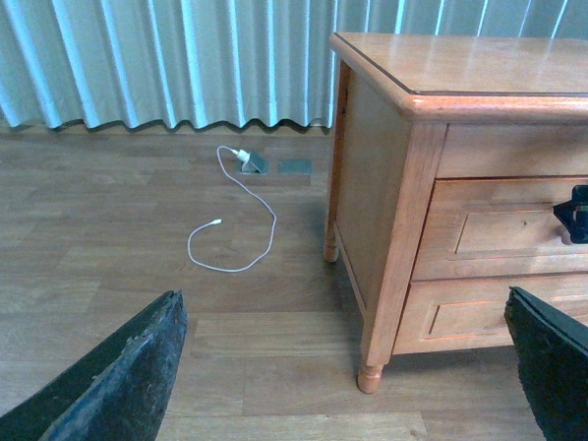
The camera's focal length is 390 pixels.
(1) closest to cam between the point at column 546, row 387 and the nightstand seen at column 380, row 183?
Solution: The point at column 546, row 387 is closer.
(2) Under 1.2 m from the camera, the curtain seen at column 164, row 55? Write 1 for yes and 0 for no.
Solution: 0
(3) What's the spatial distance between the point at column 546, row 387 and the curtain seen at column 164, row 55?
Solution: Roughly 1.680 m.
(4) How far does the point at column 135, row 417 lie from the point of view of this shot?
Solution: Its depth is about 0.079 m.
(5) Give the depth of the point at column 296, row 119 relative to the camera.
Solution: 1.737 m, roughly.
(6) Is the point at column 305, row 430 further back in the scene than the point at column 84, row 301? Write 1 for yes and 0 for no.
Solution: 0
